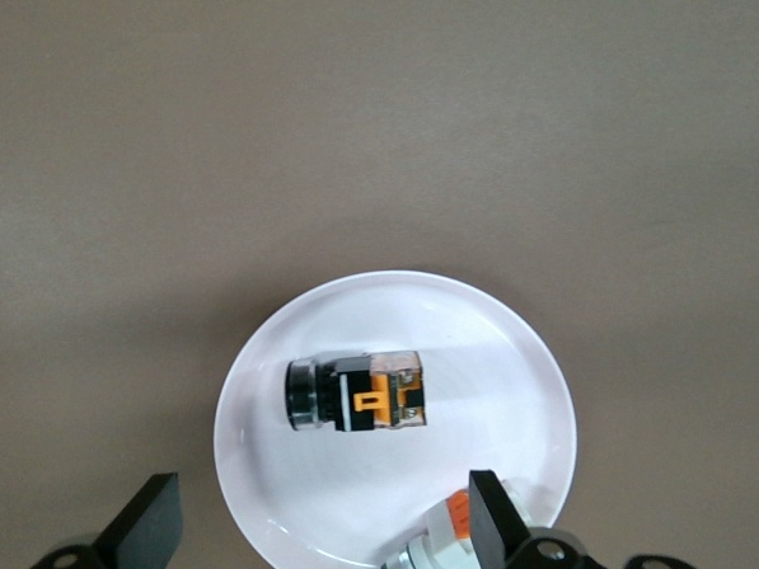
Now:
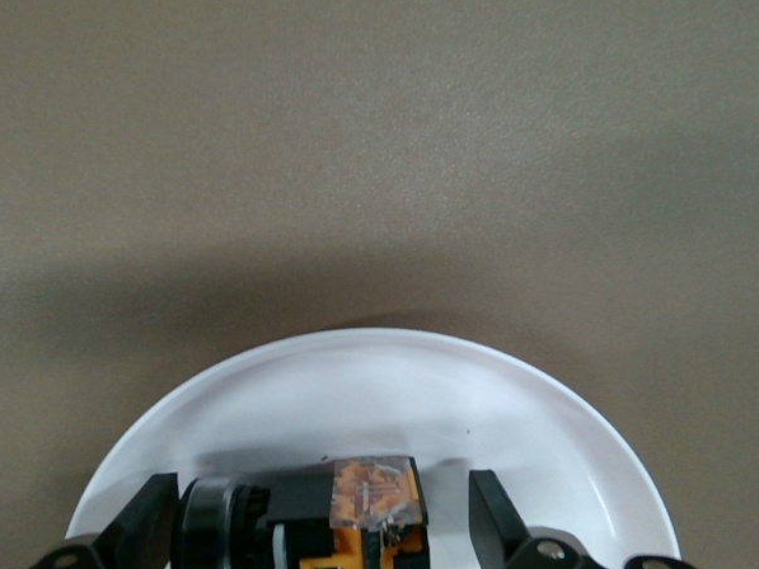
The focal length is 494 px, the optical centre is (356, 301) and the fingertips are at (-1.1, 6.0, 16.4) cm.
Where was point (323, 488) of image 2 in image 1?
[365, 360]
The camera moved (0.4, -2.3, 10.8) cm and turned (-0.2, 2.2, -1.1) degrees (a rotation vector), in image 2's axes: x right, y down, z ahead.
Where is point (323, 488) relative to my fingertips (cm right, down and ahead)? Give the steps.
In image 1: (365, 360)
Lens distortion: small
Corrected for the turn = (365, 360) rotated by (0.2, -2.2, 1.1) degrees = (345, 358)
Shift in y = 358 − 488 = -130 px
Pixels from centre = 358 − 301 = 57 px
Depth = (focal length × move down − pixels from centre × move ahead) / shift = (494 × (-2.3) − 57 × 10.8) / (-130) = (-1136.2 − 615.6) / (-130) = -1751.8 / (-130) = 13.5 cm
Right of the camera = (x − centre x) × depth / focal length = (323 − 356) × 13.5 / 494 = -0.9 cm
Down from the camera = (y − centre y) × depth / focal length = (488 − 301) × 13.5 / 494 = 5.1 cm
Offset = (right, down, depth) − fingertips = (-0.9, 5.1, 13.5) − (-1.1, 6.0, 16.4) = (0.2, -0.9, -2.9) cm
Between the fingers? maybe
